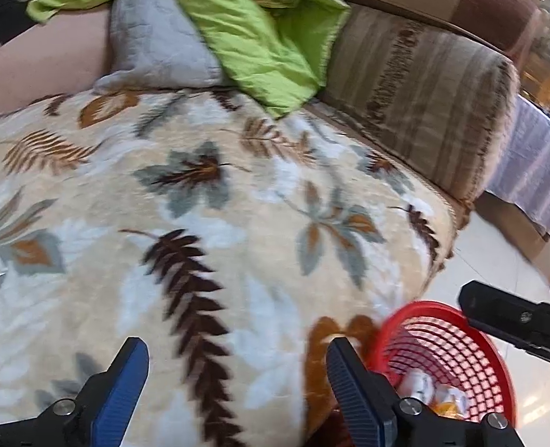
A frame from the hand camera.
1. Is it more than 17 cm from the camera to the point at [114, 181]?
yep
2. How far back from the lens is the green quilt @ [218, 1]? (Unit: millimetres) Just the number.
567
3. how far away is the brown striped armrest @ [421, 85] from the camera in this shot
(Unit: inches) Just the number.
22.8
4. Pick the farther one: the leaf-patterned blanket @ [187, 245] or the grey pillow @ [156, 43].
grey pillow
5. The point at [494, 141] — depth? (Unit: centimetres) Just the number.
49.9
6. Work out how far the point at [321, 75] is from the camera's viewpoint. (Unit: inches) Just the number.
28.2
